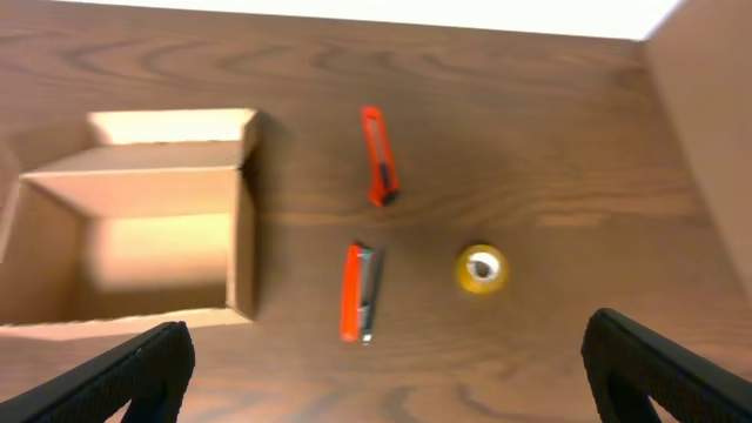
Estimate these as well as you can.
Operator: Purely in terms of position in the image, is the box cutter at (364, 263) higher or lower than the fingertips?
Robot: Higher.
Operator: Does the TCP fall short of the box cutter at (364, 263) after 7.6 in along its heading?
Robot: Yes.
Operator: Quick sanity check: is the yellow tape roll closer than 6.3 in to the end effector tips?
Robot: No.
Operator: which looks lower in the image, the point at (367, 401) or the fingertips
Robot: The point at (367, 401).
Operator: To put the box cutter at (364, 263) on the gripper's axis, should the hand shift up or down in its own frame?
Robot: Down.
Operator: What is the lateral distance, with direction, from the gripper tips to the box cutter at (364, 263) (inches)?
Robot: Left by 0.4 in.
